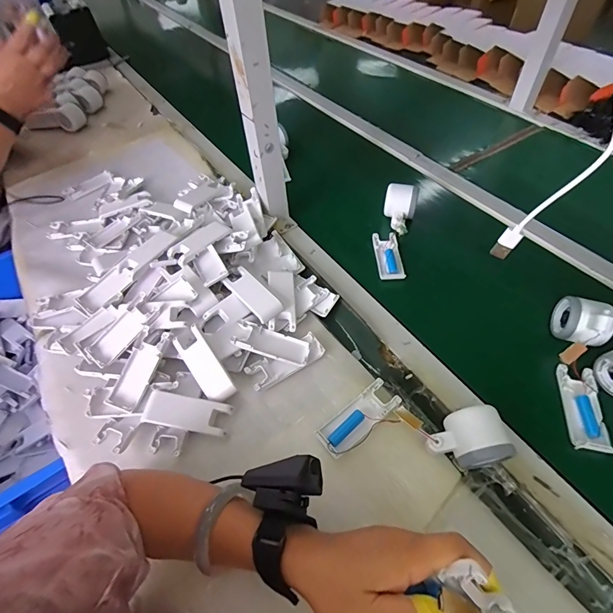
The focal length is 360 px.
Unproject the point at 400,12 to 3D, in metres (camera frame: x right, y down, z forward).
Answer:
(0.322, -1.009, 1.243)

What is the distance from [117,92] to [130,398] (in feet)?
3.313

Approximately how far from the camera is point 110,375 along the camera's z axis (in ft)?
1.544

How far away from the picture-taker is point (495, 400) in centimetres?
57.6

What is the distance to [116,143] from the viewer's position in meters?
0.899

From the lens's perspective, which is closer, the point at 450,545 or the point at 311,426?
the point at 450,545

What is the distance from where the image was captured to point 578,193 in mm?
693

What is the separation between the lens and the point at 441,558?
0.246 meters

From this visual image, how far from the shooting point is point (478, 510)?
1.223 feet

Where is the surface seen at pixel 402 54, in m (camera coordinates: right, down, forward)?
(0.316, -0.825, 1.188)

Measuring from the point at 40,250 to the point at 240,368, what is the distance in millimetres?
476

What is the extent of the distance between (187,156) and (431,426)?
0.729m

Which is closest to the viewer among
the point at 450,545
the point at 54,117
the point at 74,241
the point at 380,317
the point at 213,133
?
the point at 450,545

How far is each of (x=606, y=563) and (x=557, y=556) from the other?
42mm

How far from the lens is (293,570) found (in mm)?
262

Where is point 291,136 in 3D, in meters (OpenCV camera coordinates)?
(-0.033, -0.376, 0.804)

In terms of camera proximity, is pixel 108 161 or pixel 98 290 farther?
pixel 108 161

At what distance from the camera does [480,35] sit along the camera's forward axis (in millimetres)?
1098

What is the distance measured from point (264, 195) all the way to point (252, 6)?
0.259m

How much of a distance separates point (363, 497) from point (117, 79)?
1.293m

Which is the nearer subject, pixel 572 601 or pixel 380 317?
pixel 572 601

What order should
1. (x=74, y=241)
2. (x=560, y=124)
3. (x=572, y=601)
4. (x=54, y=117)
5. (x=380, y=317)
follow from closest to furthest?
1. (x=572, y=601)
2. (x=380, y=317)
3. (x=74, y=241)
4. (x=560, y=124)
5. (x=54, y=117)

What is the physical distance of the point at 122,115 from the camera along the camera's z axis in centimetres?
100.8
